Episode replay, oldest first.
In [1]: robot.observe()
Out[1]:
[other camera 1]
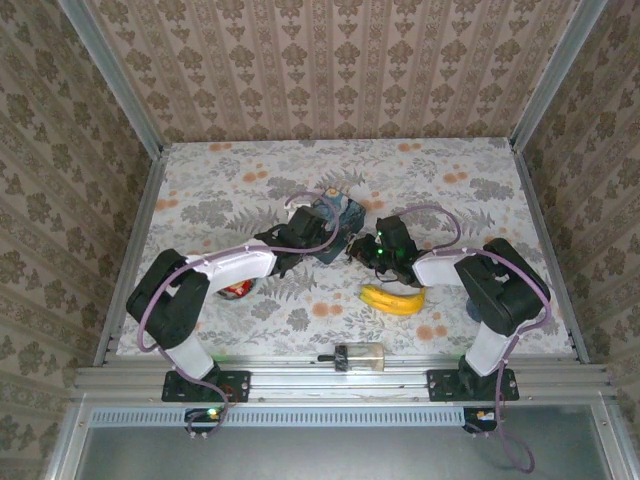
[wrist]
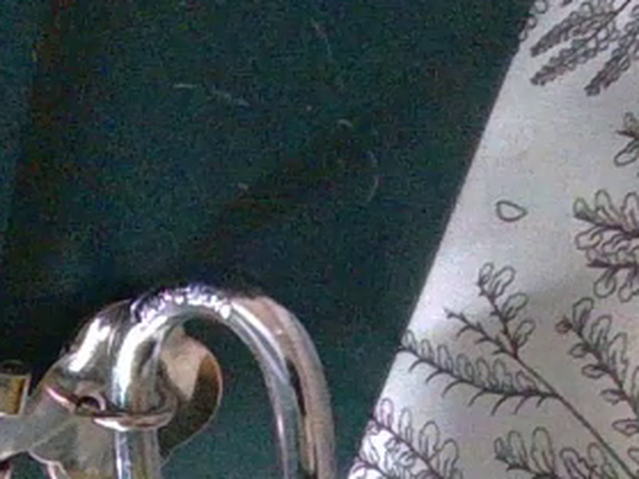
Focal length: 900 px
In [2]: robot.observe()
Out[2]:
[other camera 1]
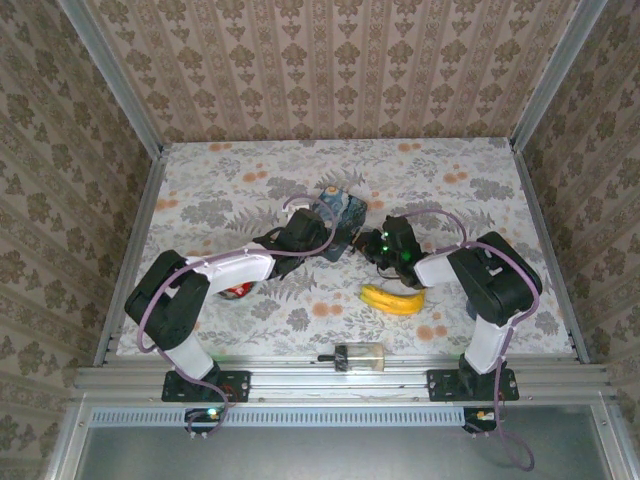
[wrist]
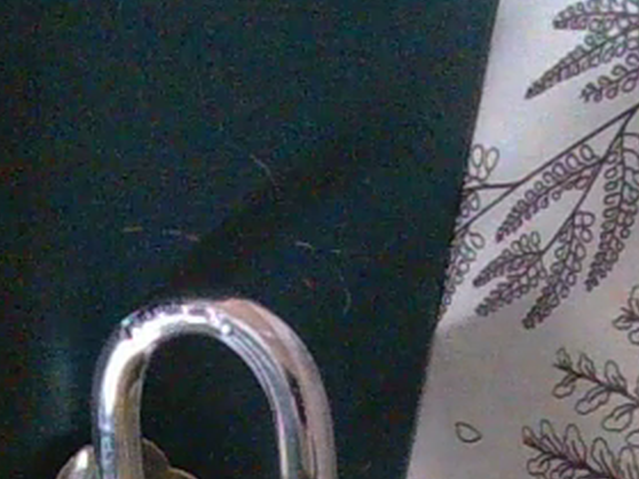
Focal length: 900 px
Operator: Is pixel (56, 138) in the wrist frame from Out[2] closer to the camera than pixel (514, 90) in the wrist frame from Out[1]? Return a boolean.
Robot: true
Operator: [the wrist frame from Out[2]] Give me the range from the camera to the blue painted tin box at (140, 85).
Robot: 0.088 m
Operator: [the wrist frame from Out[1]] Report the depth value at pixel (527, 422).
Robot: 0.106 m
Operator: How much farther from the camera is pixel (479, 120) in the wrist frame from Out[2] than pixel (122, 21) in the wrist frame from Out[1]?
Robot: 0.031 m
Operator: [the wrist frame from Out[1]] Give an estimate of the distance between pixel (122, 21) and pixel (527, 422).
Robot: 0.064 m
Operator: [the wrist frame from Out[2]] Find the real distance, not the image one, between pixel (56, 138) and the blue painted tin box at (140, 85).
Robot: 0.010 m
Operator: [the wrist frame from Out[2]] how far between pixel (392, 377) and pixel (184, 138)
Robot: 0.042 m
